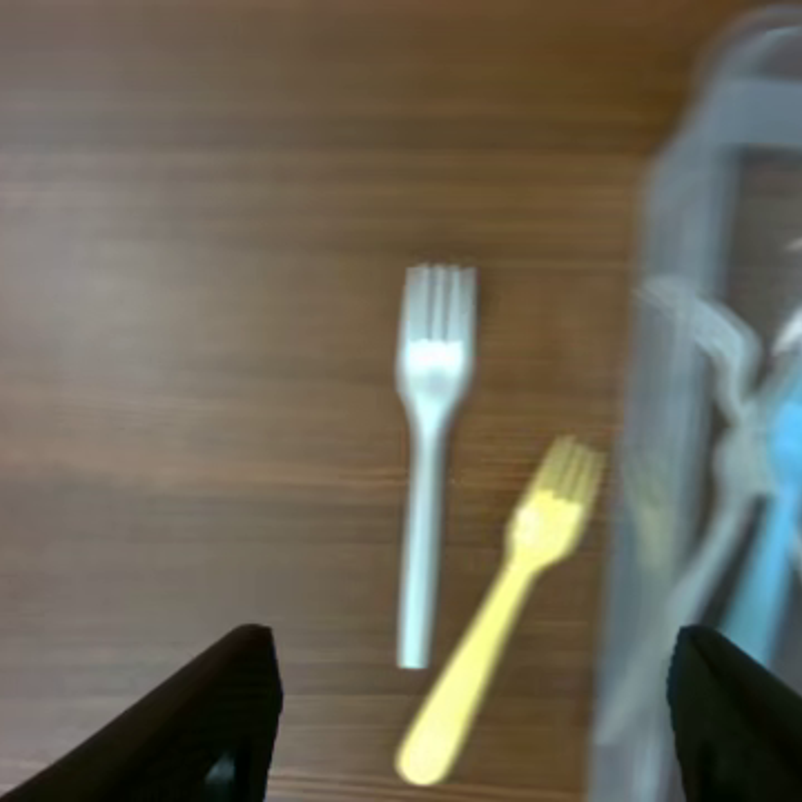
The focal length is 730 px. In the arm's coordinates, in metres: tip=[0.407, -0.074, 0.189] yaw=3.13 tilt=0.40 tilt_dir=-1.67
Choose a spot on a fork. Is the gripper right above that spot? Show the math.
Fork: pixel (439, 299)
Spot straight below the gripper: (460, 458)
Offset right in the picture ≈ -0.010 m
Offset up in the picture ≈ 0.065 m
Picture right, in the arm's axes = (cos(yaw), sin(yaw)) = (cos(3.13), sin(3.13)) = (-1.000, 0.012)
Picture up, in the arm's axes = (-sin(yaw), cos(yaw)) = (-0.012, -1.000)
Move = offset right × picture right + offset up × picture up = -0.010 × (-1.000, 0.012) + 0.065 × (-0.012, -1.000) = (0.009, -0.065) m
Target = tip + move = (0.407, -0.074) + (0.009, -0.065) = (0.416, -0.139) m
Length of the move = √(0.009² + (-0.065)²) = 0.066 m
Lined up (within 0.02 m)? 0.066 ≥ 0.02, so no
